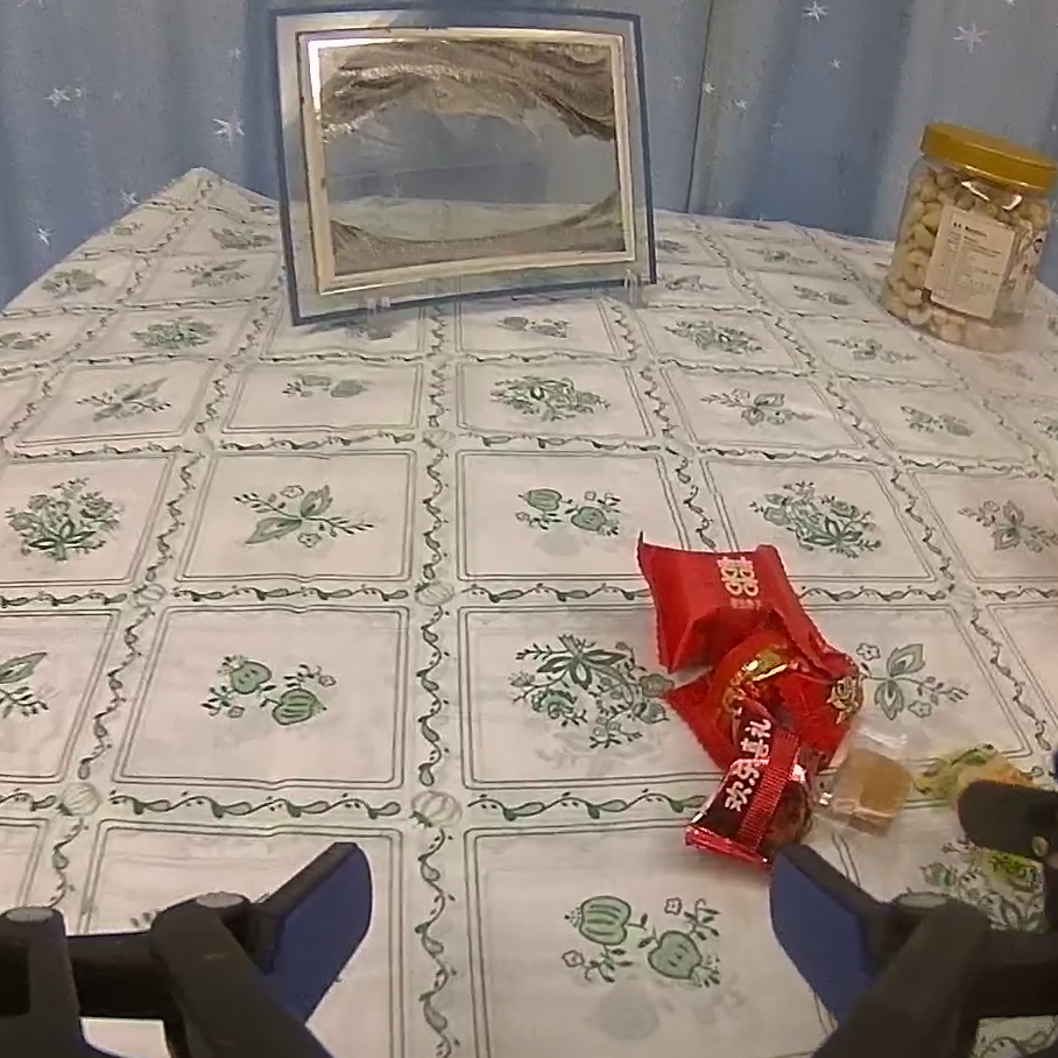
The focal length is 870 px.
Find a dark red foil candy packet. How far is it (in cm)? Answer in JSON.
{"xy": [760, 806], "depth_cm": 22.2}
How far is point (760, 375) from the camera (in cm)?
43.3
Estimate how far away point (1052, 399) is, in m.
0.468
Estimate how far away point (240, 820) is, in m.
0.219
